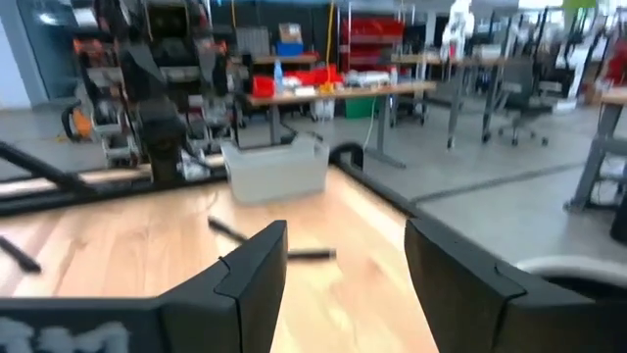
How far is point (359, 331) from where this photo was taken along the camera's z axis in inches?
12.49

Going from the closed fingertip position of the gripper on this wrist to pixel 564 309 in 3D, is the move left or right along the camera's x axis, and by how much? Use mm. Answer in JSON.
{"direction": "right", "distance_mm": 26}

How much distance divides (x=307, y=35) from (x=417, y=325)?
14.702ft

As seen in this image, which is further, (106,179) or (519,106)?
(519,106)

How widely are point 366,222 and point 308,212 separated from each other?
0.10 m

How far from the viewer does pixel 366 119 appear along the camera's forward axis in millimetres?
4619

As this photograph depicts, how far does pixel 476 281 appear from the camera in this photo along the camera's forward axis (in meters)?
0.07

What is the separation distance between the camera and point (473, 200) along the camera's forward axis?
8.165 ft

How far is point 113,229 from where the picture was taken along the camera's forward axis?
50.1 centimetres

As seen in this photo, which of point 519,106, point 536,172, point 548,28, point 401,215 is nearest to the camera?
point 401,215

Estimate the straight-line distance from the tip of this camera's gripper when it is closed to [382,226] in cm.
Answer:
41.1

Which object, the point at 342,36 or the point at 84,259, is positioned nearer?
the point at 84,259

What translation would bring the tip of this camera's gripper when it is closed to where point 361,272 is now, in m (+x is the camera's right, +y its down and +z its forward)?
(0.049, 0.101, 0.294)

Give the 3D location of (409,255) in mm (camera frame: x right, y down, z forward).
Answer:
(30, 24, 99)

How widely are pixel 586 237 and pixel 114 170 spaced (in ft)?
8.35

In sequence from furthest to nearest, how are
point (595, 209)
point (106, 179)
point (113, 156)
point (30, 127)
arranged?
point (30, 127), point (595, 209), point (113, 156), point (106, 179)

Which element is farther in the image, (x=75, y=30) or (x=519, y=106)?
(x=519, y=106)

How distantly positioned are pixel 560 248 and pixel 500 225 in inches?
13.99

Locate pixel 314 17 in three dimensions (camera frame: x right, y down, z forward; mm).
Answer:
(1, -2183, 4277)

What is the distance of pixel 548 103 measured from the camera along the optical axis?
3723 mm

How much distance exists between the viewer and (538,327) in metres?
0.05

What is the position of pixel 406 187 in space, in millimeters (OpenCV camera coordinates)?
(782, 83, 2714)

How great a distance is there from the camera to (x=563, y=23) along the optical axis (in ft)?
14.62

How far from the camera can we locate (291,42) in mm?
4025

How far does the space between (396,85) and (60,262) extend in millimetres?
2852

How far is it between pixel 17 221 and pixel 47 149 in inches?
141.31

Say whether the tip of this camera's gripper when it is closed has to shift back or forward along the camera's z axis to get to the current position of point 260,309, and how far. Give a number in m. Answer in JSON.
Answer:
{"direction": "back", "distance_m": 0.037}
